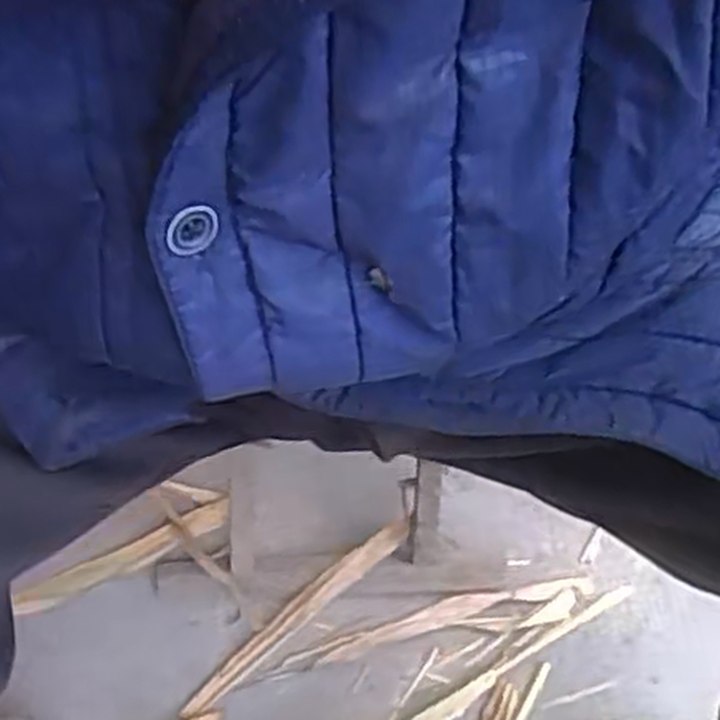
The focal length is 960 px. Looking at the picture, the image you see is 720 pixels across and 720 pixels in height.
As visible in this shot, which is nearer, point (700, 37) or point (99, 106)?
point (700, 37)

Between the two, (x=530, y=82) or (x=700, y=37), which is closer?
(x=700, y=37)

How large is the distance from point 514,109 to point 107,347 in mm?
145

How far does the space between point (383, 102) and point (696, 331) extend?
22.5cm

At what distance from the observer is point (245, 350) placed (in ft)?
0.944

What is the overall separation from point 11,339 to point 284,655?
0.507m

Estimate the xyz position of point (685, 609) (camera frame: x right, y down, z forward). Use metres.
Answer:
(0.272, 0.212, 0.823)

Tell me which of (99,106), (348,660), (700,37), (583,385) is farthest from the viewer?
(348,660)

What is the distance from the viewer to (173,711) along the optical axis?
764mm

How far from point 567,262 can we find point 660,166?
38 millimetres

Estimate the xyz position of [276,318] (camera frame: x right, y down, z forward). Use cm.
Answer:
(-2.5, -1.2, 28.2)

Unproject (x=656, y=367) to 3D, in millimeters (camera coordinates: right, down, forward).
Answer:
(119, 4, 402)

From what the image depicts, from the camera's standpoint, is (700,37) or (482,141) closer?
(700,37)

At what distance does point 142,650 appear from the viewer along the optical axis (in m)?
0.784

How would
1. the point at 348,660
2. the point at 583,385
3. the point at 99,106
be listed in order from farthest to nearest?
the point at 348,660
the point at 583,385
the point at 99,106

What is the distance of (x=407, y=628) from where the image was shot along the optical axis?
0.810 meters

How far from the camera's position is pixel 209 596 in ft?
2.580

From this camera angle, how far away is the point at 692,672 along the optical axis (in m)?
0.797

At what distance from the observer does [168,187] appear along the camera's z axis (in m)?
0.239

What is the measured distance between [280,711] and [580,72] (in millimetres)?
649

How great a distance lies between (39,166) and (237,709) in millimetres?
610

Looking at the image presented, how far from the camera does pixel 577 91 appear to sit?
0.782ft

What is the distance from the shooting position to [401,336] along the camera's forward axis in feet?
0.980
